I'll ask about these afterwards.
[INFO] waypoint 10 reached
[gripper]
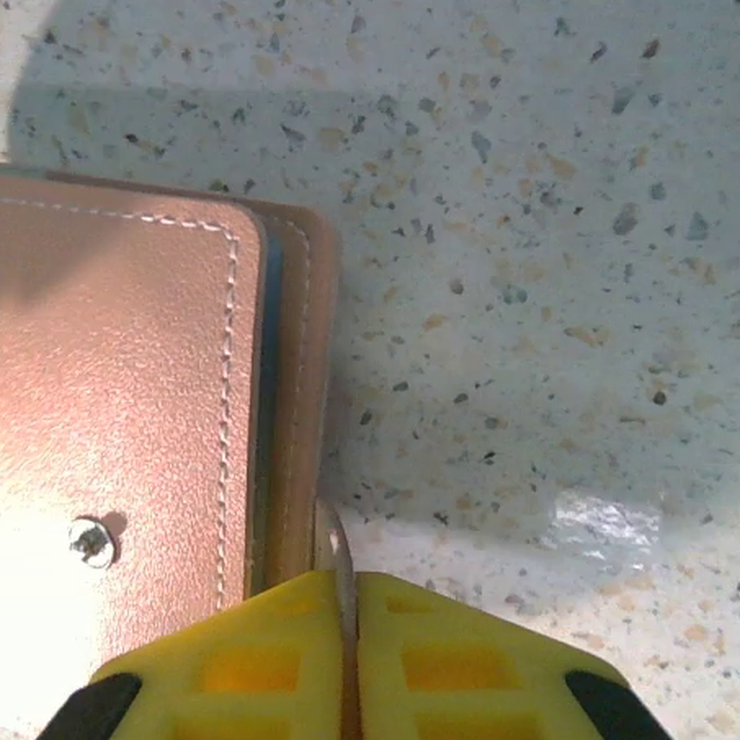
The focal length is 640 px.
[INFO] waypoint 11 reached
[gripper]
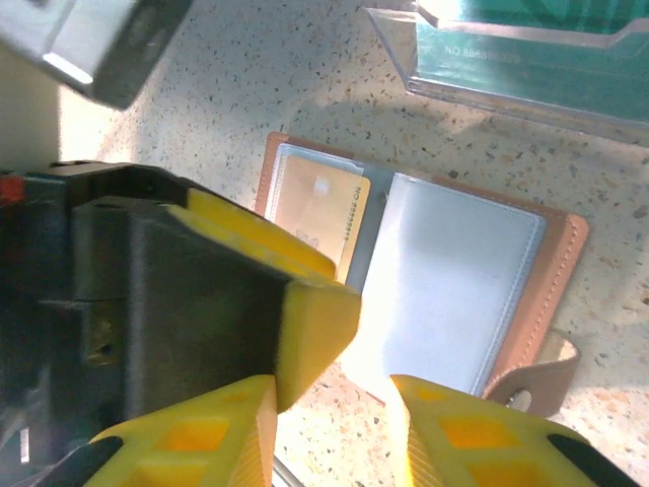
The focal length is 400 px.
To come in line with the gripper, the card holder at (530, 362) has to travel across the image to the left.
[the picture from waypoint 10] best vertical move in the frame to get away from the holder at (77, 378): down
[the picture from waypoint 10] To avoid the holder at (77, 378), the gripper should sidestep right.
